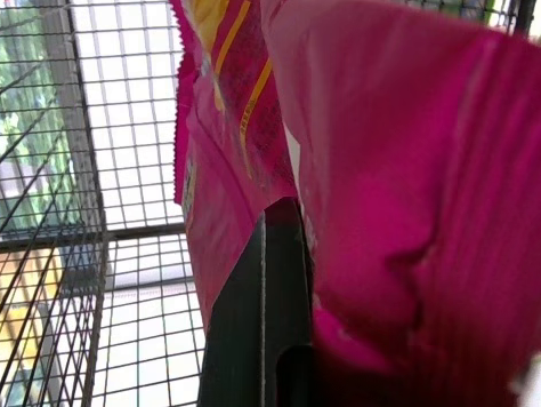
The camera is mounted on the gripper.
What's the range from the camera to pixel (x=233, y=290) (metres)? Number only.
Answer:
0.074
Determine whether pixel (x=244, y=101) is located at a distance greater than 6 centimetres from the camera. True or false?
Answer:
true
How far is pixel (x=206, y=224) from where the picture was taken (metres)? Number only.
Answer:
0.155
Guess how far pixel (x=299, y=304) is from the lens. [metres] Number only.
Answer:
0.070
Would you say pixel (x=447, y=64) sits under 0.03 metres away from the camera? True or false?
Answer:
false
